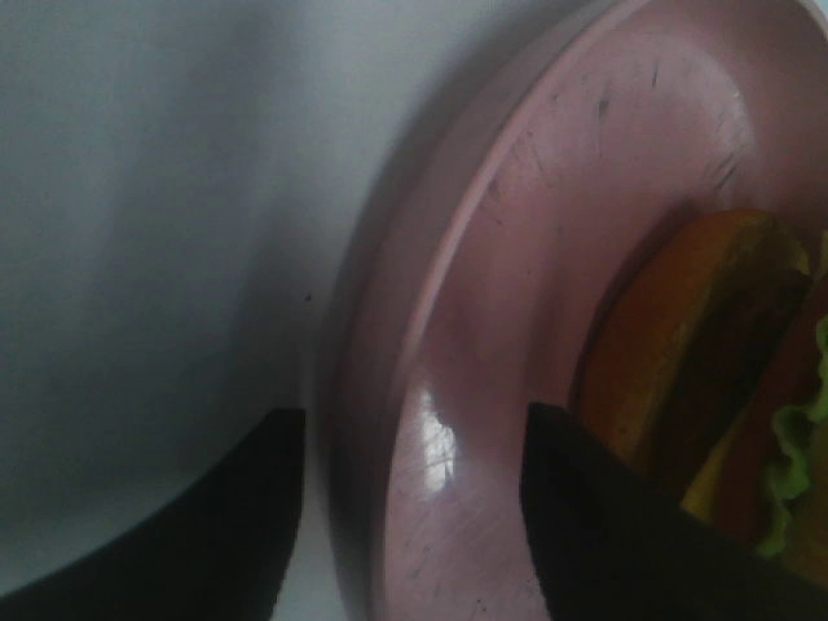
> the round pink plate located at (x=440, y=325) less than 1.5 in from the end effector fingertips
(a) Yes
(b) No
a
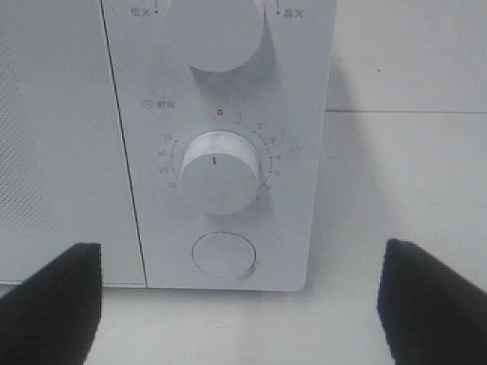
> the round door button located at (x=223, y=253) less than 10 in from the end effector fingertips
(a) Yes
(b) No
a
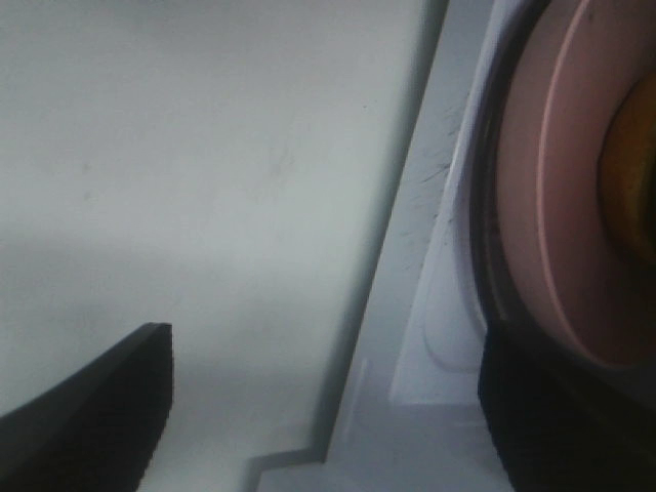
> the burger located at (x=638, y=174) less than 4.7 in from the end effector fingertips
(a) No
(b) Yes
a
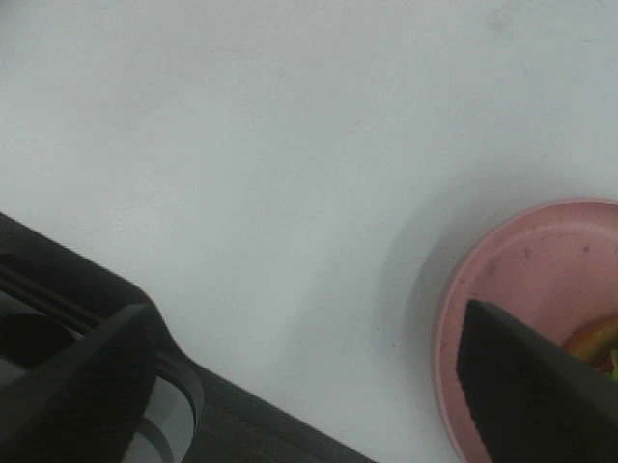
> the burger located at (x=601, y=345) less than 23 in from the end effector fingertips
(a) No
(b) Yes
b
